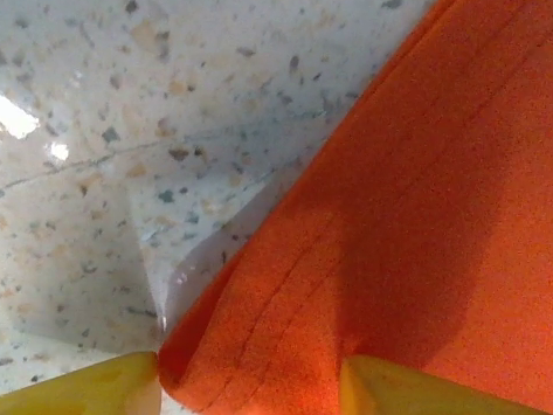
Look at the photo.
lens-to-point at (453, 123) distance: 7.7 centimetres
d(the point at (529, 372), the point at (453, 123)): 6.7 centimetres
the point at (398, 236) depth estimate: 8.5 centimetres
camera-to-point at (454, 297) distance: 9.4 centimetres
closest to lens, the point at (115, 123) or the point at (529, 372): The point at (115, 123)
